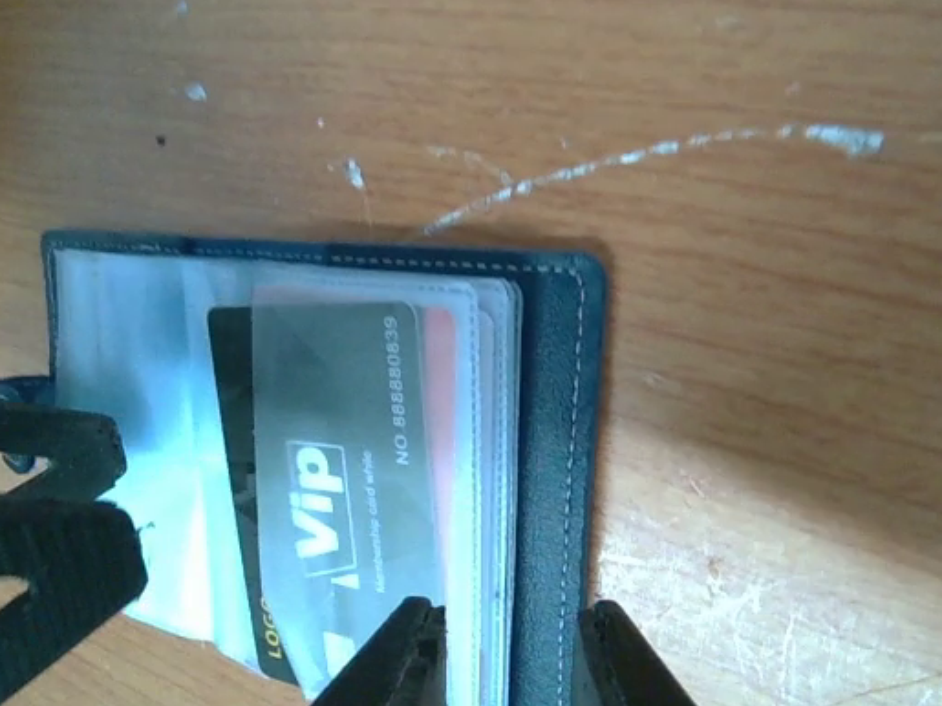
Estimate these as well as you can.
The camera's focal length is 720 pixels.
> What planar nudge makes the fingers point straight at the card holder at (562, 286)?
1 cm to the right, 3 cm up
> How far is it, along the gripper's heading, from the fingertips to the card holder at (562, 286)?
5 cm
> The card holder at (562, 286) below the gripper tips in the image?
no
